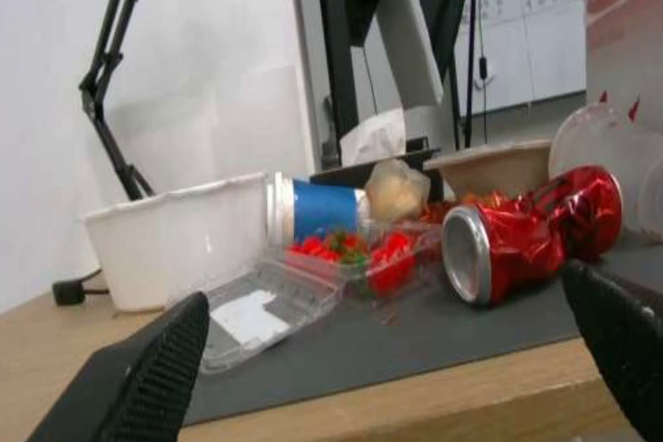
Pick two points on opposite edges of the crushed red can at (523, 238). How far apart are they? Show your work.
Actual span ≈ 13.2 cm
Opposite edges: (443, 265), (621, 207)
Span in pixels = sqrt((621 - 443)^2 + (265 - 207)^2) = 187 px
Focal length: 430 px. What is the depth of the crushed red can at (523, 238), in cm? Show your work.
Distance from the camera = focal length * actual span / span in pixels = 430 * 13.2 / 187 = 30.4 cm
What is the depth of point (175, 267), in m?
0.465
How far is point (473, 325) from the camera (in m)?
0.271
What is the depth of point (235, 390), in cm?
25.5
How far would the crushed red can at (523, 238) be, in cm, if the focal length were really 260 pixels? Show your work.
Distance from the camera = focal length * actual span / span in pixels = 260 * 13.2 / 187 = 18.4 cm
